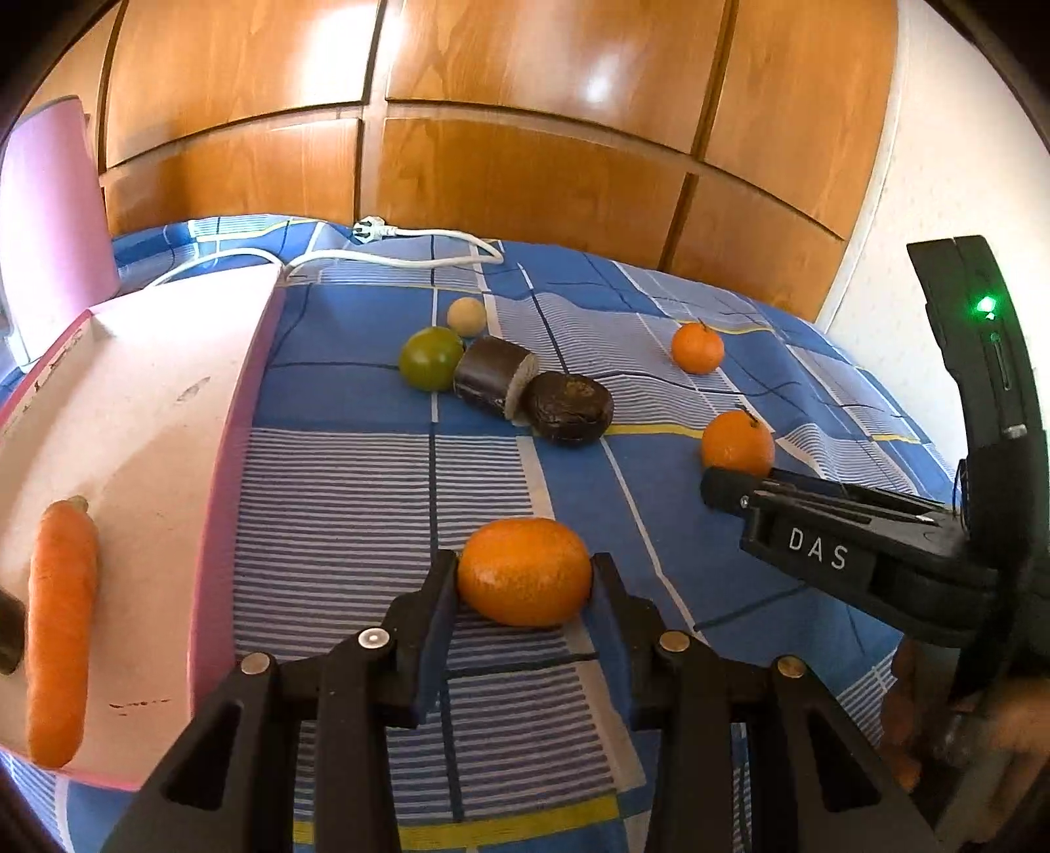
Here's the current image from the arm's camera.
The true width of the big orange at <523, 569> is 3.7 centimetres.
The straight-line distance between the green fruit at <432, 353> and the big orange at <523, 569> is 11.8 centimetres.
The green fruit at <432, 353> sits 18.1 centimetres from the camera.
